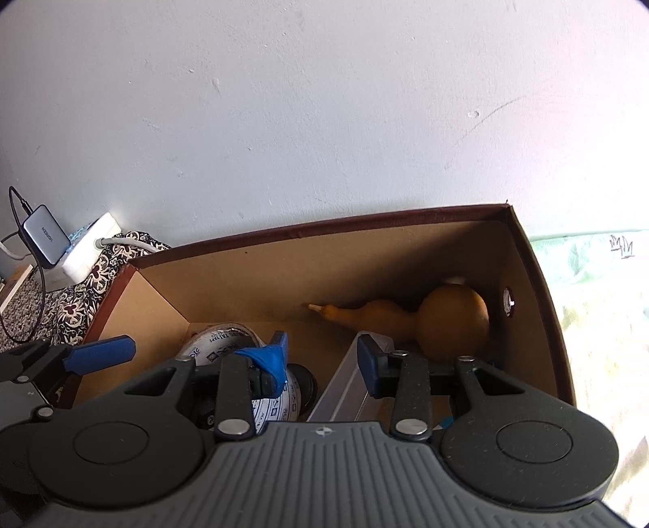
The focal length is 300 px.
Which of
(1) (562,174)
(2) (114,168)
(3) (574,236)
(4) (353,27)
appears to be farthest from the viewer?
(2) (114,168)

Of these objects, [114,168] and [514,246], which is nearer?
[514,246]

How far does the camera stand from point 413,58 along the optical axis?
15.9cm

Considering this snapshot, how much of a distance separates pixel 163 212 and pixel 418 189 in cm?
27.1

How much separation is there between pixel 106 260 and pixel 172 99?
171mm

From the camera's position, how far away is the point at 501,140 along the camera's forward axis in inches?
7.16

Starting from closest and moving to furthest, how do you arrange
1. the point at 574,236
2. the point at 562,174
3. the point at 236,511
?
the point at 236,511, the point at 562,174, the point at 574,236

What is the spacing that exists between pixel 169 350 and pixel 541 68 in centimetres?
39.9

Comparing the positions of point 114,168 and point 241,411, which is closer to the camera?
point 241,411

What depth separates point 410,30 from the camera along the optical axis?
0.146m

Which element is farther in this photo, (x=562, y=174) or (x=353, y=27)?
(x=562, y=174)

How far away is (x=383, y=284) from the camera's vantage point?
0.236 meters

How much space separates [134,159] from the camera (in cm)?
26.2

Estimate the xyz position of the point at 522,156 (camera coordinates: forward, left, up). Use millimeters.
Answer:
(184, -152, 82)

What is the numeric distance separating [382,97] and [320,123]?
0.051 metres

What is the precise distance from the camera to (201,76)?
7.61 inches

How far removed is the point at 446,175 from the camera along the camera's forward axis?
215mm

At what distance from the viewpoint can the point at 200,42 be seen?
172 mm

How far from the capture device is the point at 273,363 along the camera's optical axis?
0.102 metres

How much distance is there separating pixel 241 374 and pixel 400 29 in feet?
0.679

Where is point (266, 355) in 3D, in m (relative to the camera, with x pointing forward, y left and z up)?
(0.102, 0.020, -0.032)

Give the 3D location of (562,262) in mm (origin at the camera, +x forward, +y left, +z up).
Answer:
(204, -208, 2)

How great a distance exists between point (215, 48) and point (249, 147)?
9.1 cm
